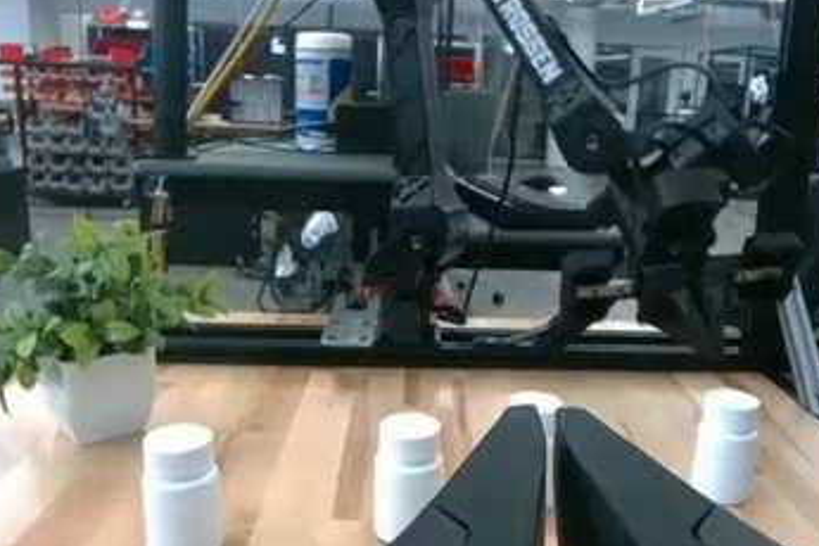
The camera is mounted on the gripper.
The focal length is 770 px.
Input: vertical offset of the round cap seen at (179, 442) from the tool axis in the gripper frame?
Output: down by 0.171 m
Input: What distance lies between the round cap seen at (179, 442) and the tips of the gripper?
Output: 0.387 m
